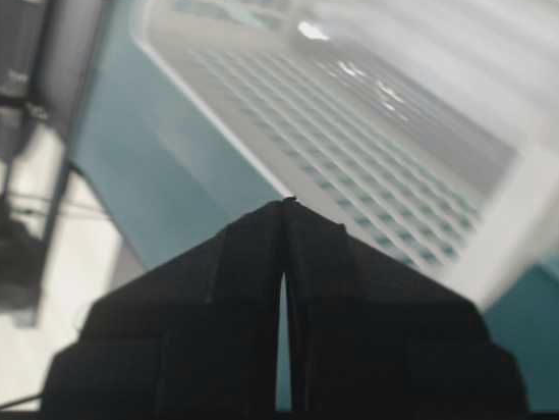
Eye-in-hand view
Input: Locate the basket and estimate the distance from the camera (centimeters). Answer in JSON.
Output: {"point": [385, 127], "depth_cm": 40.7}
